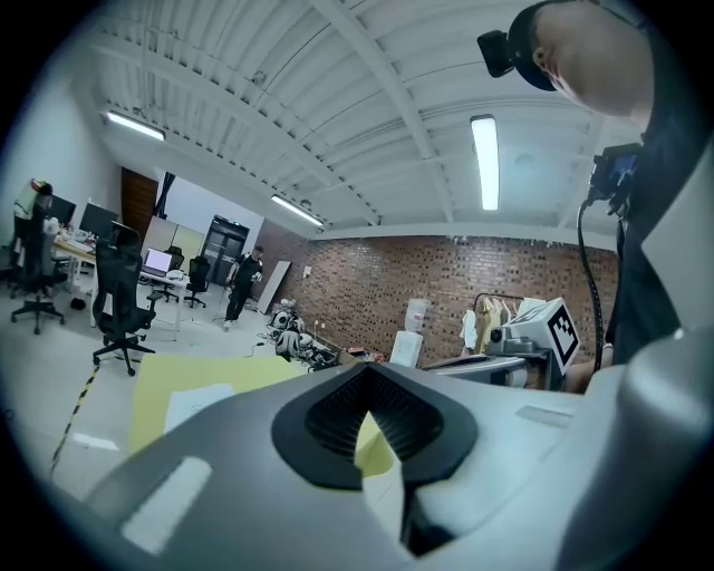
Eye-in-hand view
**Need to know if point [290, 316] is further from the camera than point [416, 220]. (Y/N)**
Y

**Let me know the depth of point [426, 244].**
268 cm

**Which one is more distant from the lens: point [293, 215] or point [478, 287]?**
Point [293, 215]

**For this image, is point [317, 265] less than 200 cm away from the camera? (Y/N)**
N

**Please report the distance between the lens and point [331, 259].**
392 cm

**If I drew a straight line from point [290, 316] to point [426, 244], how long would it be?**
314 cm

